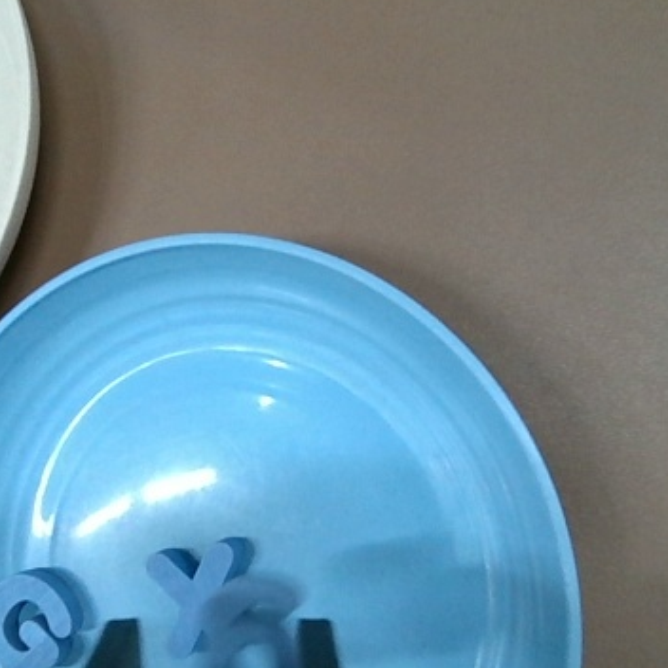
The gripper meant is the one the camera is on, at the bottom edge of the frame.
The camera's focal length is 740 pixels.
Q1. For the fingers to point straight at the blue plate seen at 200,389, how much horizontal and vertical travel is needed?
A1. left 0.008 meters, up 0.052 meters

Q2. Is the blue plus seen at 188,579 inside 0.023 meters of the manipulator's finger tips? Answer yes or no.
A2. no

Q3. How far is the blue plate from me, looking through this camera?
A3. 0.224 meters

